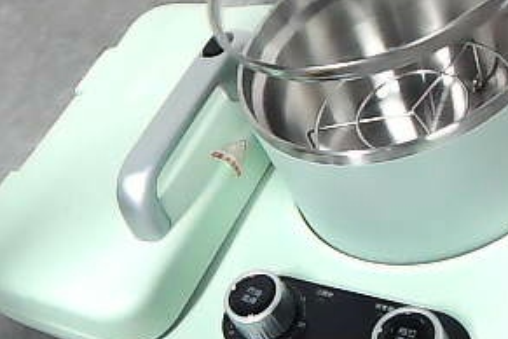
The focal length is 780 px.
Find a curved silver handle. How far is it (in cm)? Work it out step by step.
Position in the image: (138, 180)
Endpoints: (132, 232), (206, 43)
Span in pixels = sqrt((206 - 132)^2 + (232 - 43)^2) = 203 px
Actual span: about 12.0 cm
Depth = focal length * actual span / span in pixels = 780 * 12.0 / 203 = 46.1 cm
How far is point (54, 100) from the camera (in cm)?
74.4
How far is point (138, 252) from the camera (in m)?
0.437
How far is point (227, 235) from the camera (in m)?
0.462
